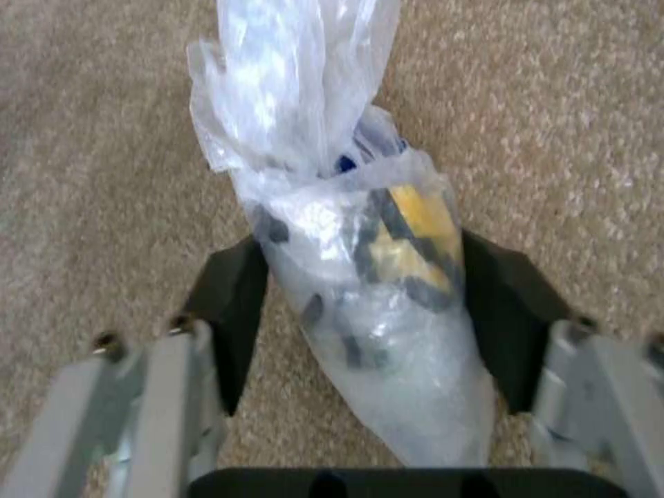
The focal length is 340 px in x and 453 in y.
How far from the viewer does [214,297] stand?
9.0 centimetres

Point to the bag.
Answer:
[360,270]

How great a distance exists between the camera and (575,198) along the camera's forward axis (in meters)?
0.138

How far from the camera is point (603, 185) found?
13.8 centimetres

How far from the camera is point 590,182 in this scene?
139 mm
